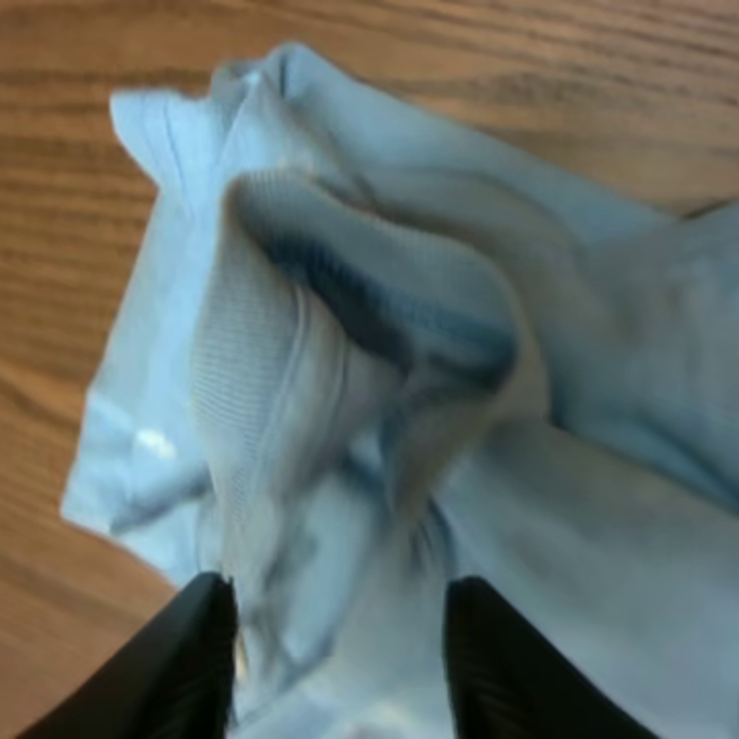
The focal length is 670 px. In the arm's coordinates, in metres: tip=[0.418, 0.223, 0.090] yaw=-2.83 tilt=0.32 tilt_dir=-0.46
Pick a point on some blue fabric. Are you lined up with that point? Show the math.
Blue fabric: pixel (462, 370)
Where the gripper would land: (406, 449)
Gap right in the picture ≈ 0.012 m
Gap up in the picture ≈ 0.019 m
Picture right, in the arm's axes = (cos(yaw), sin(yaw)) = (cos(-2.83), sin(-2.83)) = (-0.952, -0.307)
Picture up, in the arm's axes = (-sin(yaw), cos(yaw)) = (0.307, -0.952)
Move = gap right · picture right + gap up · picture up = 0.012 · (-0.952, -0.307) + 0.019 · (0.307, -0.952) = (-0.006, -0.022) m
Goal = tip + move = (0.418, 0.223) + (-0.006, -0.022) = (0.412, 0.201) m
Distance to move = √((-0.006)² + (-0.022)²) = 0.023 m
Lined up (within 0.02 m)? 0.023 ≥ 0.02, so no
